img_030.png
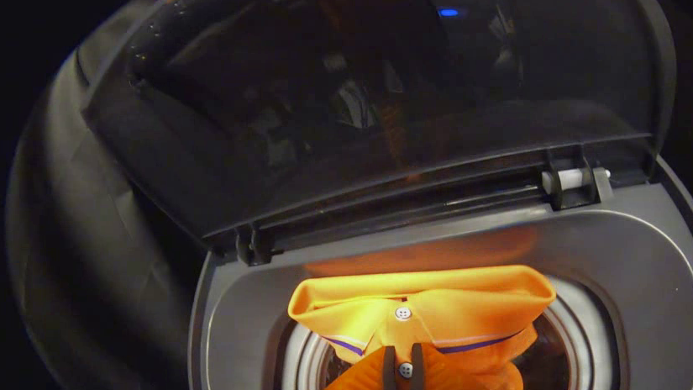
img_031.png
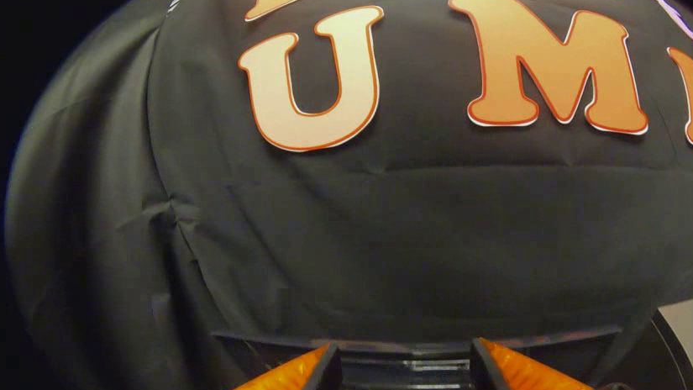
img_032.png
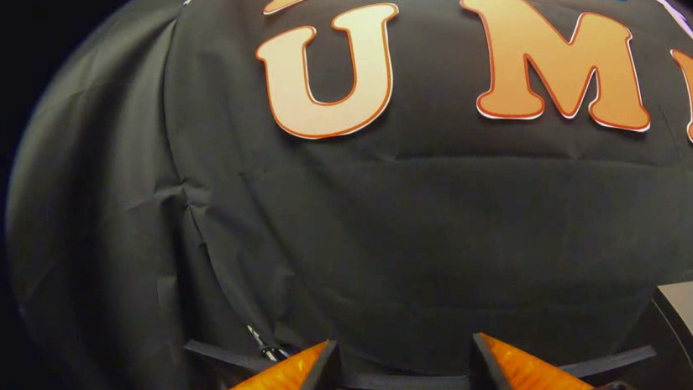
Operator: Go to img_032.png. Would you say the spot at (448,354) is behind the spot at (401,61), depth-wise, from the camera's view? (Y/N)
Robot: Y
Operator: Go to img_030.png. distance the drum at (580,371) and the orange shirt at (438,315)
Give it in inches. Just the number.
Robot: 4.2
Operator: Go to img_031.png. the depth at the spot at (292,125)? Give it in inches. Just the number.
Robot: 20.3
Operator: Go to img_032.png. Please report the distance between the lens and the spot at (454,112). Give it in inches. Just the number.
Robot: 16.6
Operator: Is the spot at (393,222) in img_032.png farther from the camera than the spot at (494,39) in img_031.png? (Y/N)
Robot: Y
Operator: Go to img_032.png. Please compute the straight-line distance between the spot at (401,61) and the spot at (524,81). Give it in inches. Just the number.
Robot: 8.4
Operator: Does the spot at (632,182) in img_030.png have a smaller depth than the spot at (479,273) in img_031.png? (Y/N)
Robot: Y
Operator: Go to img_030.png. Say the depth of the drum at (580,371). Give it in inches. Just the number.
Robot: 3.3
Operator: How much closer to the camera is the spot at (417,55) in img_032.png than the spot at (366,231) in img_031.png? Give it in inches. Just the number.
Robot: 3.8
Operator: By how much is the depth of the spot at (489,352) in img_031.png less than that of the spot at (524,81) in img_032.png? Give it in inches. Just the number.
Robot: 10.1
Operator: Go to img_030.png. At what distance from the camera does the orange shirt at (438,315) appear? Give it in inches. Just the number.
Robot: 4.9
